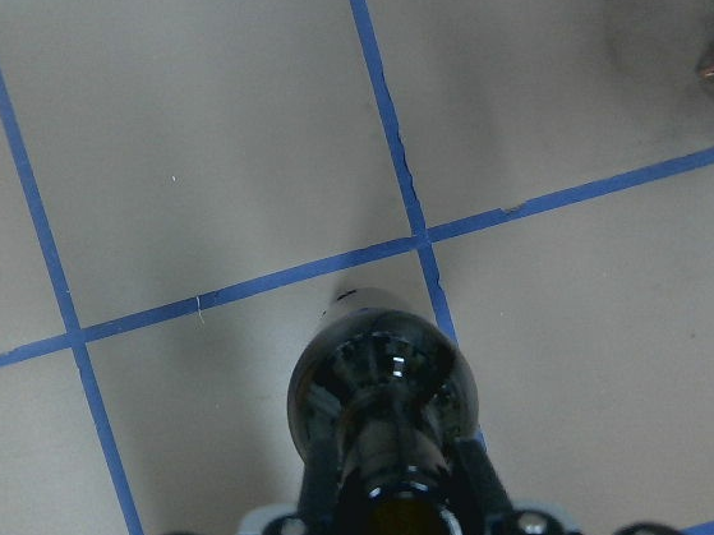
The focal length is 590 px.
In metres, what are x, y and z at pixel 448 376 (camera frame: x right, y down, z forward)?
(0.032, 0.038, 0.209)

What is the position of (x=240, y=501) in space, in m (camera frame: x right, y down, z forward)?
(-0.079, 0.159, 0.404)

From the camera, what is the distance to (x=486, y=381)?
391 mm

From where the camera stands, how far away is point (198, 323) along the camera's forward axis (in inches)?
15.52

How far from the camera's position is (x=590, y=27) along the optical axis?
1.210 ft

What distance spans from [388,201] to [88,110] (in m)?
0.206

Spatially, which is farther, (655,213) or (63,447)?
(63,447)

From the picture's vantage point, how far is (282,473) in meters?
0.401

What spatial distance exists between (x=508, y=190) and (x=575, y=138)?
0.053 m

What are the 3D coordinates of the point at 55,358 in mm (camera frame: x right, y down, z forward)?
(-204, 61, 400)

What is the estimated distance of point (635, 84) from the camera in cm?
37.1

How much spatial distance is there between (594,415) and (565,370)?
3.6 centimetres

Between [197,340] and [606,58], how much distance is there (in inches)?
12.65

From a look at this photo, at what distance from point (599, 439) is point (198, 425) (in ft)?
0.876

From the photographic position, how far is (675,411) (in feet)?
1.275

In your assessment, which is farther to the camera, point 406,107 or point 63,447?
point 63,447

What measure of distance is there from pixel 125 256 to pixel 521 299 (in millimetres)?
263

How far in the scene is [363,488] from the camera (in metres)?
0.131

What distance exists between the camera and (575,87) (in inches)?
14.66

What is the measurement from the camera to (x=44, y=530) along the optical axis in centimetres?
41.1
